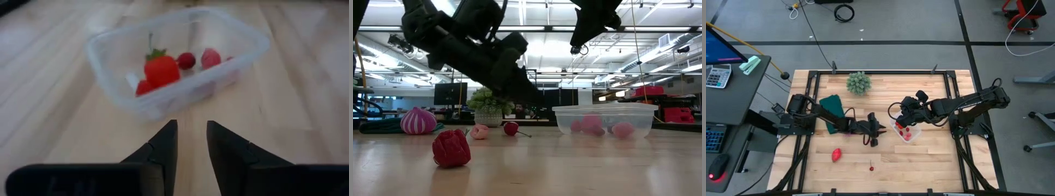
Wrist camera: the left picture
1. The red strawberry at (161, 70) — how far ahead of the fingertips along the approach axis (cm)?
9.0 cm
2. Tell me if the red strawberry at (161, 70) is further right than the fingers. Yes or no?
no
